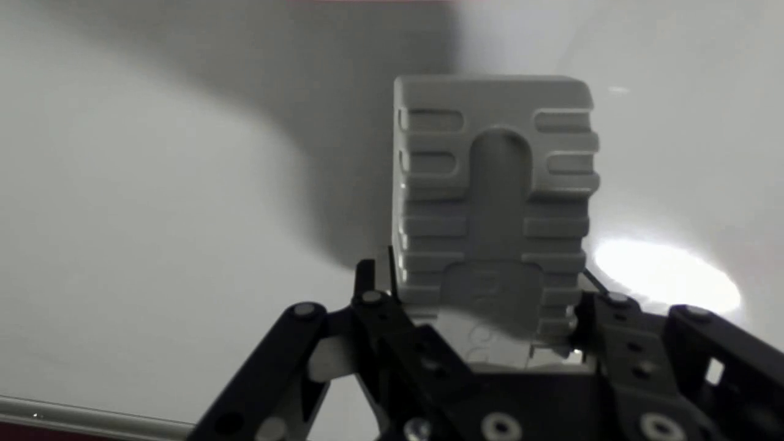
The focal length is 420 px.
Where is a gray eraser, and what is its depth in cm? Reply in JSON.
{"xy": [498, 203], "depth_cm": 12.2}
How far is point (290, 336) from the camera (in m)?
0.107
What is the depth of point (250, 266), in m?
0.261
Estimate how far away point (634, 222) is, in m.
0.226
